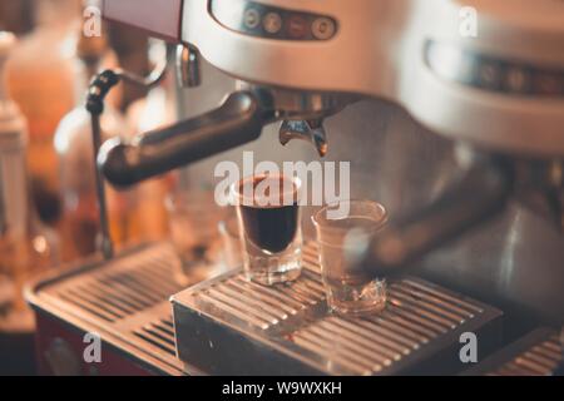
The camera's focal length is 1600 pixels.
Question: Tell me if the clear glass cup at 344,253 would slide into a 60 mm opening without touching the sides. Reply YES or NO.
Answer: YES

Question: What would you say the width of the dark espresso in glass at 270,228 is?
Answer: 40 mm

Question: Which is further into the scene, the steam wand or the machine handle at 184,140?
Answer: the steam wand

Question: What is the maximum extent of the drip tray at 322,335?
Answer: 206 mm

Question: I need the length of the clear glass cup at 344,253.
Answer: 72 mm

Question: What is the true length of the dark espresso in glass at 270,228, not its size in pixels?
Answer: 71 mm

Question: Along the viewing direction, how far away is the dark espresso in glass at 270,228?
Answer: 1043 mm

